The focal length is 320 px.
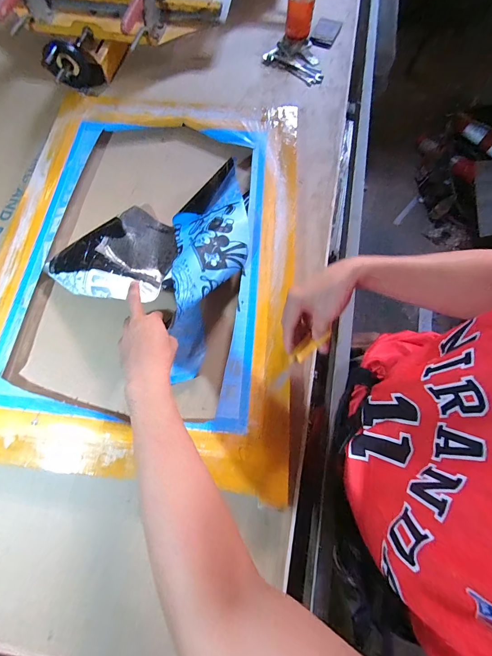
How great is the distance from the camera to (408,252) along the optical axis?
5.550 feet

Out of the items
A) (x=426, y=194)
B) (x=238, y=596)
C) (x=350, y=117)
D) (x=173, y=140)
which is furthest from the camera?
(x=426, y=194)

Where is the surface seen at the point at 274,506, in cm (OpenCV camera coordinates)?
(3.5, 22.9, 48.1)

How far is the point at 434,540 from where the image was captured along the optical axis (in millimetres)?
262

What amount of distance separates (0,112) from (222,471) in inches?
35.00

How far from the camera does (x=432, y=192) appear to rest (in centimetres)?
158.5

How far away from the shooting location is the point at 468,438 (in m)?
0.290

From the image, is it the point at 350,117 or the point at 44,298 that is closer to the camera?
the point at 44,298

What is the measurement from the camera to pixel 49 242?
0.556 m

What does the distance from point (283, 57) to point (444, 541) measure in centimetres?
94.1

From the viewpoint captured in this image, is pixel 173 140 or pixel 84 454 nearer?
pixel 84 454

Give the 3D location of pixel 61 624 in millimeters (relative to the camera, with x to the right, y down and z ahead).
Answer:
(-238, 366, 464)

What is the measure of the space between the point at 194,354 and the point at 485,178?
175.5 centimetres

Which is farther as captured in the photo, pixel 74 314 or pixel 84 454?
pixel 74 314

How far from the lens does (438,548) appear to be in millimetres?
255

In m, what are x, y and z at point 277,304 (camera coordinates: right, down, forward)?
(0.050, -0.049, 0.547)

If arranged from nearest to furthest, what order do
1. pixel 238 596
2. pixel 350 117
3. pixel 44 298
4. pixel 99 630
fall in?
pixel 238 596, pixel 99 630, pixel 44 298, pixel 350 117

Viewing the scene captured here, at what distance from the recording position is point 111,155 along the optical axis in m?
0.629

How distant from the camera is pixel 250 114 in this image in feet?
2.102

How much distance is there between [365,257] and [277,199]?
24.1cm

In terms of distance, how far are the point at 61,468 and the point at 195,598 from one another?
0.999 ft

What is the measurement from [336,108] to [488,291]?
540 mm

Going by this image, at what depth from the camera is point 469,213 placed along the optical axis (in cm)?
154.0
